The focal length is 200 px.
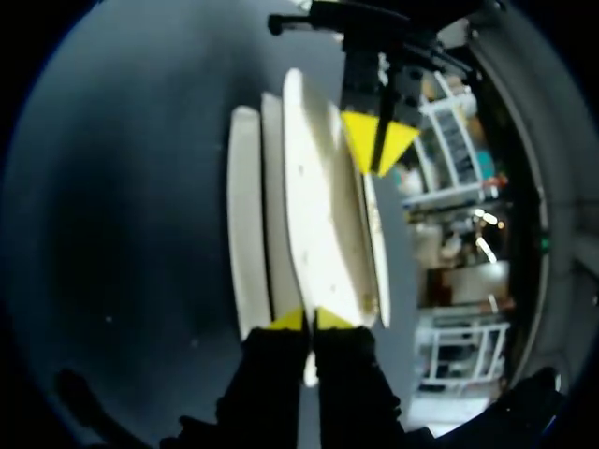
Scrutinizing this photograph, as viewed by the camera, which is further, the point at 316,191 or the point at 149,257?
the point at 316,191

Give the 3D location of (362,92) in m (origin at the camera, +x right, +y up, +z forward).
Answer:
(0.032, 0.084, 0.095)

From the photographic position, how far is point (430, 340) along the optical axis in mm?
2662

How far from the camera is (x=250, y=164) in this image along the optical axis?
135 millimetres

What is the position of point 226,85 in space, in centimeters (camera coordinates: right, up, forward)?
(-7.3, 13.2, 13.2)

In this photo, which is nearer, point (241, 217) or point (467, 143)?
point (241, 217)

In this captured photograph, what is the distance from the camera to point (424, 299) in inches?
141.86

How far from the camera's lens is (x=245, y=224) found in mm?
127

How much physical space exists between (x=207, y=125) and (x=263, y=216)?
0.082 m

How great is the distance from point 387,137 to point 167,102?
0.154 m

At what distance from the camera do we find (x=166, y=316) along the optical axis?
82 millimetres

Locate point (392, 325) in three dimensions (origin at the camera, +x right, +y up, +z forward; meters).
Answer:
(0.158, -0.175, 0.322)

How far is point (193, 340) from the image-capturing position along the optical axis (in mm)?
90

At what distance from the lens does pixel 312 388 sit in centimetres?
15.0

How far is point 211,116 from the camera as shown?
0.394ft

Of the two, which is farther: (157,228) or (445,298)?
(445,298)

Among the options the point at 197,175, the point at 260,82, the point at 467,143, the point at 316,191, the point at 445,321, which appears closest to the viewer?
the point at 197,175

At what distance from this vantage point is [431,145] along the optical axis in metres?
2.434

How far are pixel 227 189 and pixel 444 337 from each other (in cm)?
377.2

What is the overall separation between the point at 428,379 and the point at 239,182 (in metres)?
4.272

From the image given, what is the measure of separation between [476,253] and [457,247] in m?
0.437

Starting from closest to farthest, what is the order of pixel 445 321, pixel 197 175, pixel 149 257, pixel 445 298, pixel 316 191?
pixel 149 257, pixel 197 175, pixel 316 191, pixel 445 321, pixel 445 298

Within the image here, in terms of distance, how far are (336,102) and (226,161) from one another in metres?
0.266
